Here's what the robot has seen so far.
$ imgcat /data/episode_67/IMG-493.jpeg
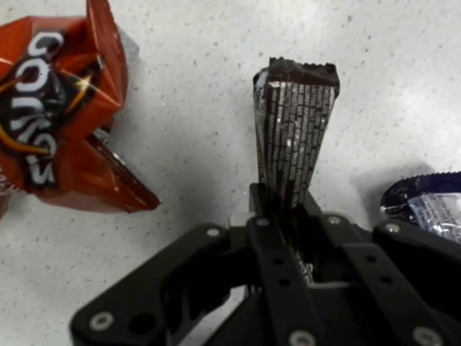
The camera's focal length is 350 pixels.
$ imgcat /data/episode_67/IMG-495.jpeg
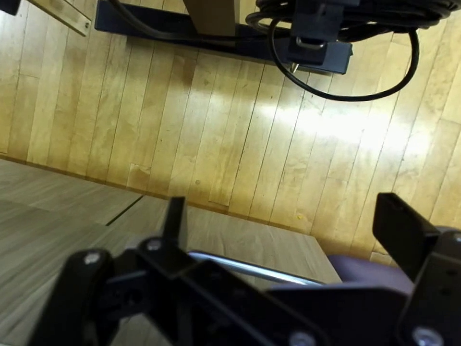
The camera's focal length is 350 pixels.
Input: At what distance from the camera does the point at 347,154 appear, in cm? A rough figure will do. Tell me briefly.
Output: Estimated at 92 cm.
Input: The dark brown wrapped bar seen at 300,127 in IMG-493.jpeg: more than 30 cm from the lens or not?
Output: No
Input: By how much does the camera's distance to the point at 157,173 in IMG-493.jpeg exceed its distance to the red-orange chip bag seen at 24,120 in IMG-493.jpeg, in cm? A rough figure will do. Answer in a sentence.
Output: The point at 157,173 in IMG-493.jpeg sits 8 cm further back.
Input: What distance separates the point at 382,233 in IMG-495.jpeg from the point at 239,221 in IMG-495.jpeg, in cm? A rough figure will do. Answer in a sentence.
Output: It's about 69 cm.
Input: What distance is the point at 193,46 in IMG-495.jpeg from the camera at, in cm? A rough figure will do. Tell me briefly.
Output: Close to 82 cm.
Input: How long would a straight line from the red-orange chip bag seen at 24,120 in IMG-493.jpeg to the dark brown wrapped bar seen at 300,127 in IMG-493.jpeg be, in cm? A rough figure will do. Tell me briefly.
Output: 11 cm
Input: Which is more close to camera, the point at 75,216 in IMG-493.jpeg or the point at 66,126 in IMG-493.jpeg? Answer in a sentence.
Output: That's the point at 66,126 in IMG-493.jpeg.
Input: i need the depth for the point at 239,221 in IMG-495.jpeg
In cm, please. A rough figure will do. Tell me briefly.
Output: 84 cm, roughly.
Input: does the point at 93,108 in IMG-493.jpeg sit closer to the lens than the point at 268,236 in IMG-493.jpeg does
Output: No
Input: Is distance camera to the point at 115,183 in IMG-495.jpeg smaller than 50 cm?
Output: No
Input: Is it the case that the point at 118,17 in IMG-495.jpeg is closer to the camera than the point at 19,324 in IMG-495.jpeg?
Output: No
